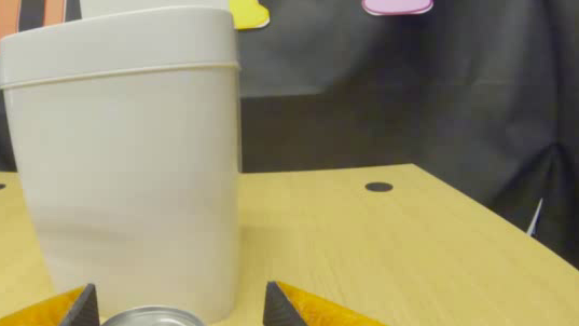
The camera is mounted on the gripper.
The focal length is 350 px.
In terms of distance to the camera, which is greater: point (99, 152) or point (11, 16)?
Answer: Point (11, 16).
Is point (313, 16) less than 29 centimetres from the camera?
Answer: No.
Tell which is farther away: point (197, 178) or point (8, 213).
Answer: Point (8, 213).
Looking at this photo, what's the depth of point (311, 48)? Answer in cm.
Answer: Approximately 69.0 centimetres.
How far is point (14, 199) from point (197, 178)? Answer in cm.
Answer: Approximately 55.1 centimetres.
